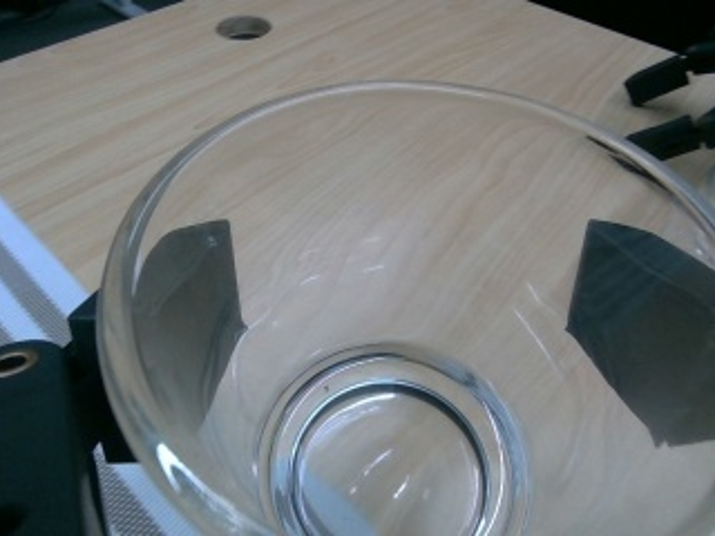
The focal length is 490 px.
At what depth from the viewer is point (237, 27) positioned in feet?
1.450

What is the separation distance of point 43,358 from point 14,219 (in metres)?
0.265

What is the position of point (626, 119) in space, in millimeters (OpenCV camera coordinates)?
(206, -114, 361)

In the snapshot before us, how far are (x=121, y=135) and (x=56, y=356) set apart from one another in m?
0.309

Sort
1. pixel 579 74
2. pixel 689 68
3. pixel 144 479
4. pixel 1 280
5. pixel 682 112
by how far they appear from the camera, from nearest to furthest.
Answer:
pixel 144 479 < pixel 1 280 < pixel 689 68 < pixel 682 112 < pixel 579 74

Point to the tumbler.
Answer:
(439, 224)

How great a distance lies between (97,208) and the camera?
29.0 centimetres

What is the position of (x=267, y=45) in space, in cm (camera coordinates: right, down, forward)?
(-7.7, -19.2, 42.0)

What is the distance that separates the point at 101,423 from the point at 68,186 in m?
0.277

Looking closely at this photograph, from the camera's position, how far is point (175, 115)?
352 mm

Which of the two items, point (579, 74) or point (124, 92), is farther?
point (579, 74)

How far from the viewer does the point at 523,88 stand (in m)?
0.385

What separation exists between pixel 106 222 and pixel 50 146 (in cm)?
9.1

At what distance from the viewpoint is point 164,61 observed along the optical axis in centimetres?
40.0

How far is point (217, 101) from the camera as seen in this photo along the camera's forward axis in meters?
0.364

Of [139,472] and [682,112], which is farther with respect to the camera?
[682,112]

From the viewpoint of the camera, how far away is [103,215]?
0.942 ft

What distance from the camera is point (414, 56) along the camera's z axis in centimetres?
41.3
